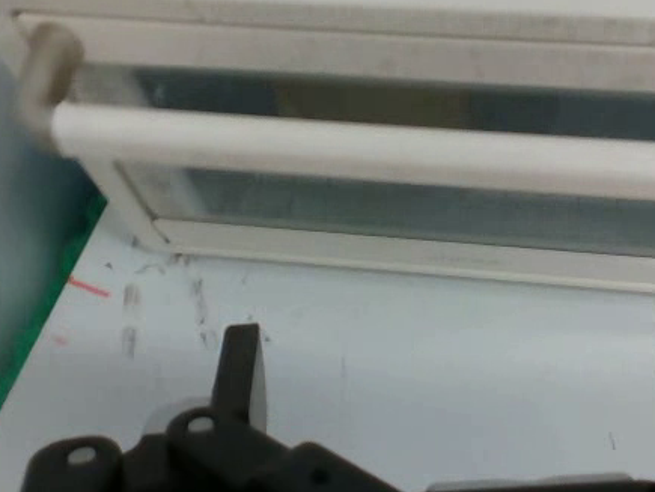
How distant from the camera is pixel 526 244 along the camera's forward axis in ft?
1.856

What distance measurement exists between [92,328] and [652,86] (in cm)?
43.5

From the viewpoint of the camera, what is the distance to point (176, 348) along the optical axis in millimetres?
649

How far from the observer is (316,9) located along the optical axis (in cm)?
35.8

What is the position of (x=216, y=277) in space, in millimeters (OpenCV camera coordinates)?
(-82, 23, 668)

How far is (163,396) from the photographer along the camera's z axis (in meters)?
0.636

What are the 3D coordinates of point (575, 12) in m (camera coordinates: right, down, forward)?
(0.093, -0.088, 0.343)

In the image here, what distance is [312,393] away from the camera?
627mm

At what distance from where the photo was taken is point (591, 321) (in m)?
0.633

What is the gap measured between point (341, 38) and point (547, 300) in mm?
330

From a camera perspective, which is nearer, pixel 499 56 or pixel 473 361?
pixel 499 56

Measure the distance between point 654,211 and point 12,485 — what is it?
0.448 meters

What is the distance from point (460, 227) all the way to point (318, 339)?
0.143m

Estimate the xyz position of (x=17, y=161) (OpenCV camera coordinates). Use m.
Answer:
(-0.285, -0.078, 0.836)

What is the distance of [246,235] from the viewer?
600 millimetres

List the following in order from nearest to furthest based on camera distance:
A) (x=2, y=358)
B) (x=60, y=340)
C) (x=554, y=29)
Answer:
(x=554, y=29)
(x=60, y=340)
(x=2, y=358)

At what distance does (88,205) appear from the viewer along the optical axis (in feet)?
3.172

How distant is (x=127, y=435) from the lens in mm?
626

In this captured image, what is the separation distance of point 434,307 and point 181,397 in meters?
0.188

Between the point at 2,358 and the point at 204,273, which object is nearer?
the point at 204,273

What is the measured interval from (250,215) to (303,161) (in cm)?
22.7

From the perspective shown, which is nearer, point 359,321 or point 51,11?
point 51,11

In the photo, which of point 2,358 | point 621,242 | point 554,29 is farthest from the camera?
point 2,358
